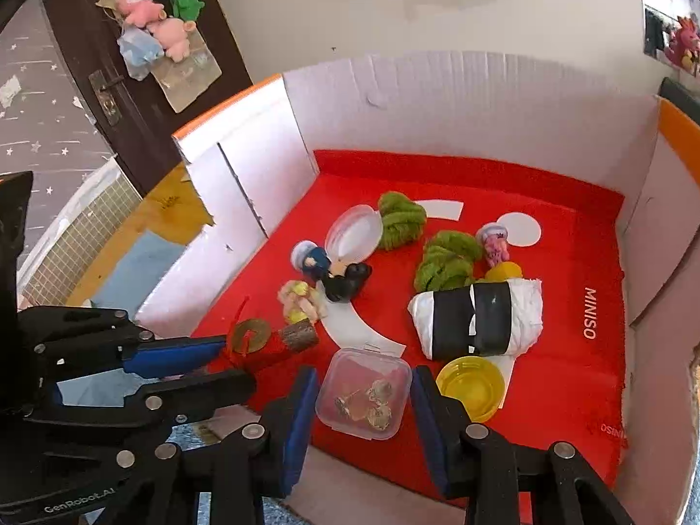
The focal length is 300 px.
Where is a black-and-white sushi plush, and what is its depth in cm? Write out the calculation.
Pixel: (479, 319)
Edge pixels: (473, 284), (479, 355)
Apparent span = sqrt((479 - 473)^2 + (355 - 284)^2) = 71 px
True span ≈ 3.2 cm
Depth = focal length * true span / apparent span = 300 * 3.2 / 71 = 13.5 cm
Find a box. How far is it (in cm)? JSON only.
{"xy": [500, 113], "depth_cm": 15.4}
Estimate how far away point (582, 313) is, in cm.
13.4
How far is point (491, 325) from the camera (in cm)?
12.4
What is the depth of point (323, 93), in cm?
19.5
